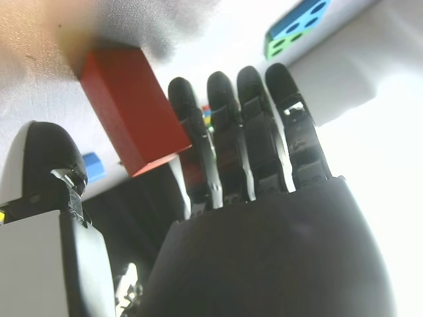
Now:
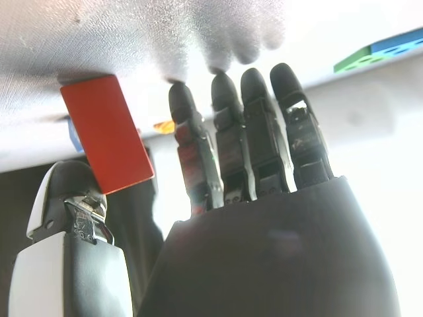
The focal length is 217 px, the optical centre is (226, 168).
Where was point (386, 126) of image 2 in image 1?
[362, 88]
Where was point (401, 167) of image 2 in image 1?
[392, 126]
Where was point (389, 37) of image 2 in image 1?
[280, 19]
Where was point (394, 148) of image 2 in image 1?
[377, 108]
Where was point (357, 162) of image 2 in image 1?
[347, 132]
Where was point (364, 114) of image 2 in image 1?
[337, 82]
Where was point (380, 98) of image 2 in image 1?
[346, 61]
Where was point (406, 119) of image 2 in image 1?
[379, 75]
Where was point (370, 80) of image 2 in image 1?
[331, 47]
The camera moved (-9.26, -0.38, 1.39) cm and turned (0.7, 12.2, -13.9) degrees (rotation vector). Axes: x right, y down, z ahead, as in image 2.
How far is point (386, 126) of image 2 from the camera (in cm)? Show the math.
In image 1: (362, 88)
Lens distortion: small
With the camera's turn undone = (362, 88) rotated by (-0.7, -12.2, 13.9) degrees = (317, 125)
Shift in x = 317 - 386 = -69 px
Pixels from centre = 317 - 226 = 91 px
Depth = (focal length * move right - pixels from centre * move ahead) / shift = (217 * (-9.26) - 91 * 1.39) / (-69) = (-2009.42 - 126.49) / (-69) = -2135.91 / (-69) = 31.0 cm
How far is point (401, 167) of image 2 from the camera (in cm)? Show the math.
In image 1: (392, 126)
Lens distortion: small
With the camera's turn undone = (392, 126) rotated by (-0.7, -12.2, 13.9) degrees = (332, 165)
Shift in x = 332 - 401 = -69 px
Pixels from centre = 332 - 226 = 106 px
Depth = (focal length * move right - pixels from centre * move ahead) / shift = (217 * (-9.26) - 106 * 1.39) / (-69) = (-2009.42 - 147.34) / (-69) = -2156.76 / (-69) = 31.3 cm
